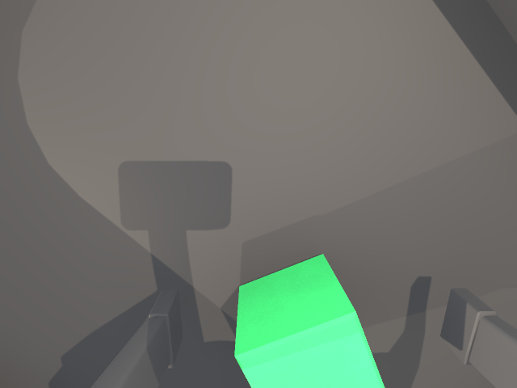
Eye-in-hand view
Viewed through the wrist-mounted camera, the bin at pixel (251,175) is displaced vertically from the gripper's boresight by 5.4 centimeters up.
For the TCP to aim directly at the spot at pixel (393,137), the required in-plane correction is 3.2 centimeters to the right and 7.0 centimeters up.
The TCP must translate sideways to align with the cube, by 0.9 centimeters to the left.
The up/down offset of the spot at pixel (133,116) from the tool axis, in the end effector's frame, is 7.8 centimeters up.
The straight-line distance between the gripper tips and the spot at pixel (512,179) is 10.2 centimeters.
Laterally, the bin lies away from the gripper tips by 2.5 centimeters to the left.
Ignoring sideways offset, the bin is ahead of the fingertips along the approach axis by 1.7 centimeters.
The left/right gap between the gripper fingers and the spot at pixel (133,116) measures 7.1 centimeters to the left.
